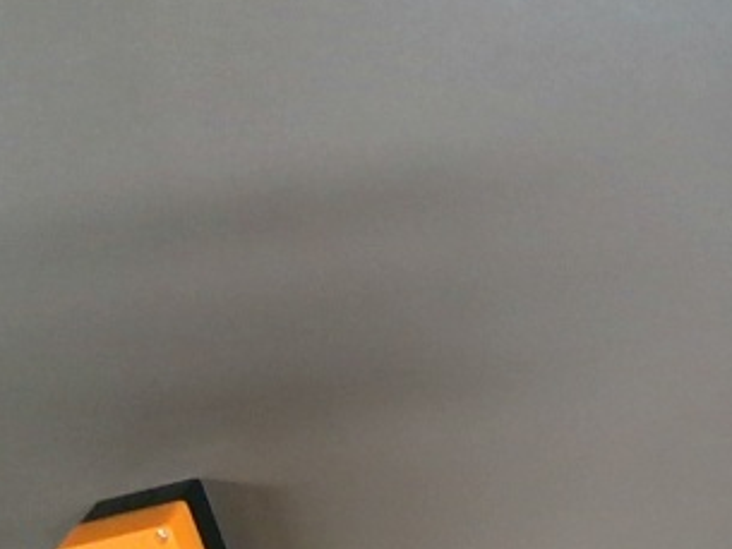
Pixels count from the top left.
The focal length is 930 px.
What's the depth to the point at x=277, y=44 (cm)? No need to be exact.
52 cm
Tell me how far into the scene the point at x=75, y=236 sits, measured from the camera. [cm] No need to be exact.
56 cm
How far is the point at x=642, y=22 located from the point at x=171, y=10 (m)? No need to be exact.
0.25 m
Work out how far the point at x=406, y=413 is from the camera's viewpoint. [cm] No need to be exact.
56 cm
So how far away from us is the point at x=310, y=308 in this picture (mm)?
555 mm
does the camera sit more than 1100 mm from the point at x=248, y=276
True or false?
False
